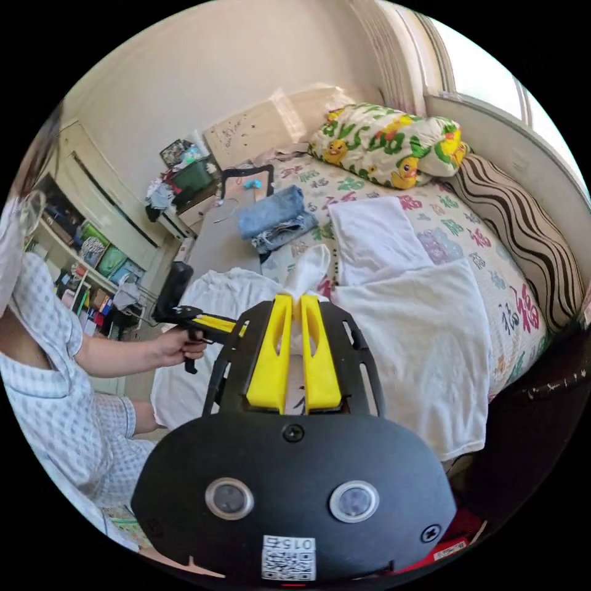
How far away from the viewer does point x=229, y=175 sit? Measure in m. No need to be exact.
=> 1.17 m
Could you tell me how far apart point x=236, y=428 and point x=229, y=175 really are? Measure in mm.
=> 1662 mm
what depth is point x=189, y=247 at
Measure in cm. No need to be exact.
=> 159 cm
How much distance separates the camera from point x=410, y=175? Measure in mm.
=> 551 mm
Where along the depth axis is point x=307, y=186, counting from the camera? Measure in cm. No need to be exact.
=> 85 cm
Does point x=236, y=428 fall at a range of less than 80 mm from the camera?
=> Yep
